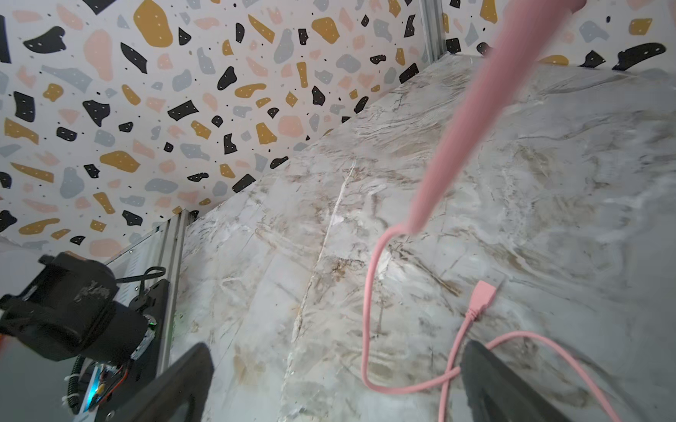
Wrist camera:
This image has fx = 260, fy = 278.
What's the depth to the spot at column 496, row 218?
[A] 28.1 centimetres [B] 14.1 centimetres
A

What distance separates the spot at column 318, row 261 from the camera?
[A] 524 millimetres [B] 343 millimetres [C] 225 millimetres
B

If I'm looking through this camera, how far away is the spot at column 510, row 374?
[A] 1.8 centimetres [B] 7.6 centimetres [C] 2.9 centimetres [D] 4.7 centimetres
B

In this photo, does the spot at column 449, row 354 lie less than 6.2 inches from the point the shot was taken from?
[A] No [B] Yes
A

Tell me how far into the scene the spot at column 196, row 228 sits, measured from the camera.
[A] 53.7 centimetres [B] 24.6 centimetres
A

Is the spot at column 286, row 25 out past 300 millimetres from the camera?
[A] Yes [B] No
A

